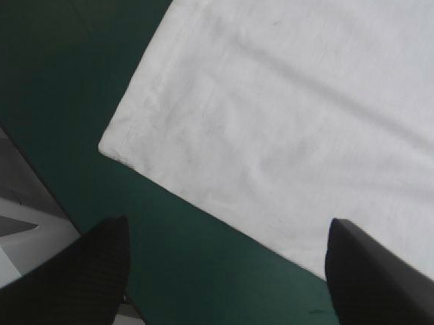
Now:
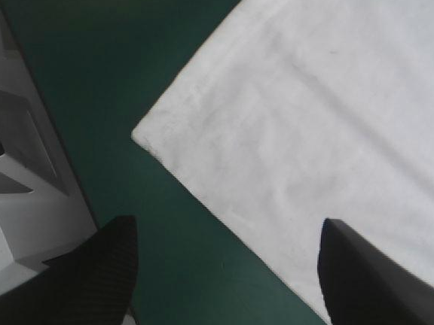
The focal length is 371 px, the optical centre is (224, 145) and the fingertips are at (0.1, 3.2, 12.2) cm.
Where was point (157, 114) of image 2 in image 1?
[119, 123]
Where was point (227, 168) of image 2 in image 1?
[199, 159]
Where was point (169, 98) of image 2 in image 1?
[127, 105]
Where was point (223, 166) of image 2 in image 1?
[194, 158]
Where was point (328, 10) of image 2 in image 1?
out of view
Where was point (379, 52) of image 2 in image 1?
[320, 12]
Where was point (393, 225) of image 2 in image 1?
[371, 174]
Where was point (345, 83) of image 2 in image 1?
[293, 49]
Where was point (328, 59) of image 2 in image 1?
[272, 30]
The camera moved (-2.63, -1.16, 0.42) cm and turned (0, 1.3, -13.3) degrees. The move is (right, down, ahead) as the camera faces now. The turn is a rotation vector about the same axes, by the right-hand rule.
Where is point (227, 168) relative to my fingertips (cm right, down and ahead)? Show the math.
Same point in image 1: (199, 159)
Lens distortion: small
Corrected for the turn = (199, 159) rotated by (0, -1.3, 13.3) degrees = (188, 152)
Parallax in x = 188 − 227 = -39 px
Pixels from centre = 188 − 224 = -36 px
Depth = (focal length × move right − pixels from centre × move ahead) ÷ parallax = (371 × (-2.63) − (-36) × 0.42) ÷ (-39) = (-975.73 − (-15.12)) ÷ (-39) = -960.61 ÷ (-39) = 24.6 cm
Right of the camera = (x − centre x) × depth ÷ focal length = (227 − 224) × 24.6 ÷ 371 = 0.2 cm
Down from the camera = (y − centre y) × depth ÷ focal length = (168 − 145) × 24.6 ÷ 371 = 1.5 cm
Offset = (right, down, depth) − fingertips = (0.2, 1.5, 24.6) − (0.1, 3.2, 12.2) = (0.1, -1.7, 12.4) cm
Is that point where the fingertips would close? no
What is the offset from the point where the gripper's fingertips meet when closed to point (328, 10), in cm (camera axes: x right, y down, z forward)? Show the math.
Same point in image 1: out of view, so can't triangulate
Depth ≈ 25.0 cm
Right of the camera = (x − centre x) × depth ÷ focal length = (328 − 224) × 25.0 ÷ 371 = 7.0 cm
Down from the camera = (y − centre y) × depth ÷ focal length = (10 − 145) × 25.0 ÷ 371 = -9.1 cm
Offset = (right, down, depth) − fingertips = (7.0, -9.1, 25.0) − (0.1, 3.2, 12.2) = (6.9, -12.3, 12.8) cm
Is that point where the fingertips would close? no
